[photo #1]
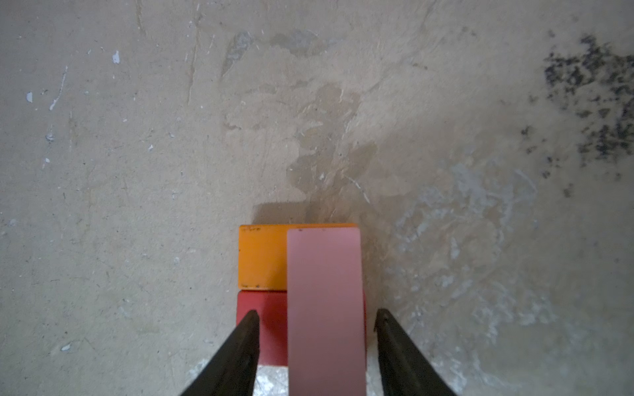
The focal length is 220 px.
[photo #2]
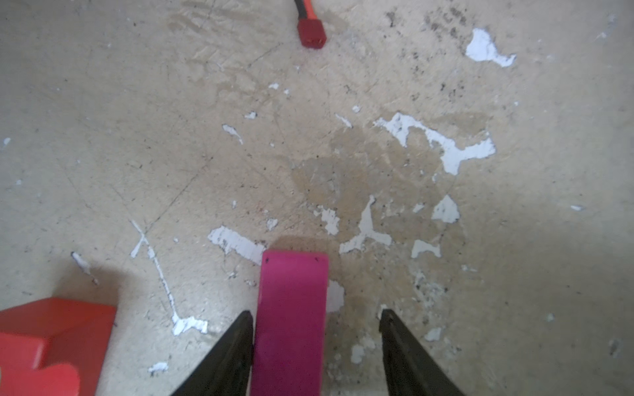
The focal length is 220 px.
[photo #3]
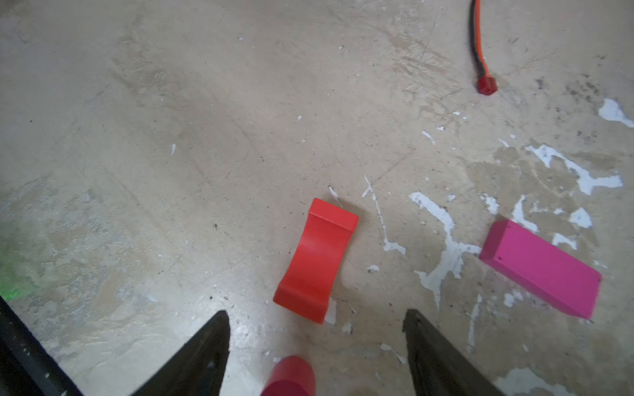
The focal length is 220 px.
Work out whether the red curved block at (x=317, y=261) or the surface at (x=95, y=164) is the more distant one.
The surface at (x=95, y=164).

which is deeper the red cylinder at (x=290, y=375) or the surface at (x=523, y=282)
The surface at (x=523, y=282).

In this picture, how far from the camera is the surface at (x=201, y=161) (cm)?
17.6 centimetres.

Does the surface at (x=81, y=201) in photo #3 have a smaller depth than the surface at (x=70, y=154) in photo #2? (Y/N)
N.

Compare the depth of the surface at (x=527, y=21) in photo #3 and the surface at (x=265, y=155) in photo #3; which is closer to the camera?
The surface at (x=265, y=155) in photo #3.

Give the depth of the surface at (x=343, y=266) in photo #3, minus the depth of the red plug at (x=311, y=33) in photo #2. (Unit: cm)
3.6 centimetres.

